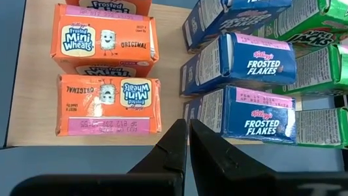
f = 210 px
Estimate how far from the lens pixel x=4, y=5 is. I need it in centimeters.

29

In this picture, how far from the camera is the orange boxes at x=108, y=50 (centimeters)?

15

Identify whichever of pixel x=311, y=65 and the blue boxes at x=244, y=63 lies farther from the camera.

pixel x=311, y=65

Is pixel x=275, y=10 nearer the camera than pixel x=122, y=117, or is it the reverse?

pixel x=122, y=117

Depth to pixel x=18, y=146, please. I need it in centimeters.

24

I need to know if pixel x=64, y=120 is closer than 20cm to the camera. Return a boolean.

true

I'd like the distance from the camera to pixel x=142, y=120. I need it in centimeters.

15

